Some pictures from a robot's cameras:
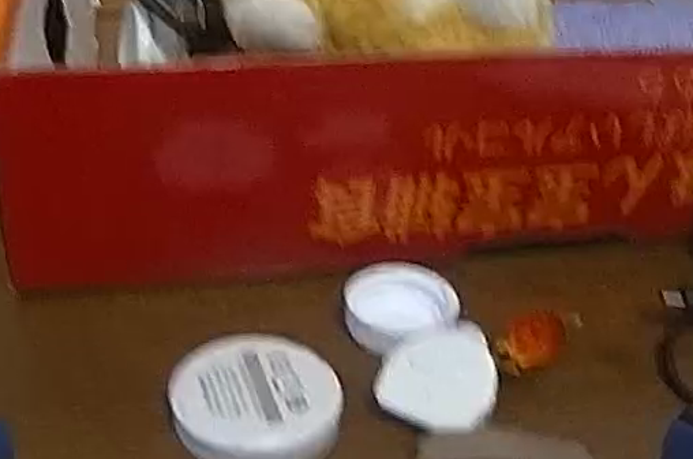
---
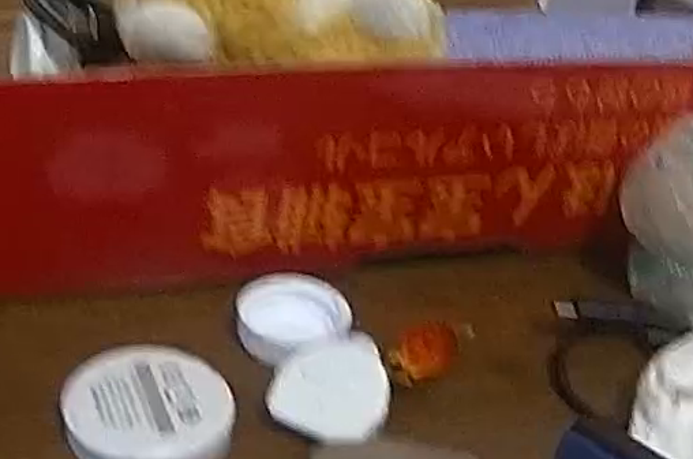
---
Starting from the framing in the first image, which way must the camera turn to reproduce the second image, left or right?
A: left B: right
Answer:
B
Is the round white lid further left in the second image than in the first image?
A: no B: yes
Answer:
B
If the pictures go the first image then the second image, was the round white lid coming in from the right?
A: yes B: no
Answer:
A
